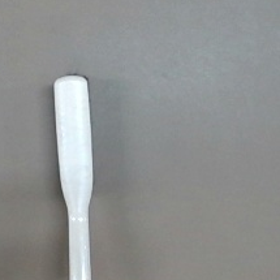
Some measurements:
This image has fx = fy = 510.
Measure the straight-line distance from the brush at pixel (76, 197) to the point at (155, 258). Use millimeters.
~139 mm
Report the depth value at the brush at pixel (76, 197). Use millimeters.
~568 mm
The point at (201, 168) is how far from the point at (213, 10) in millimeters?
~190 mm
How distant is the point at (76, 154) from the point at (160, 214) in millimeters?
~139 mm
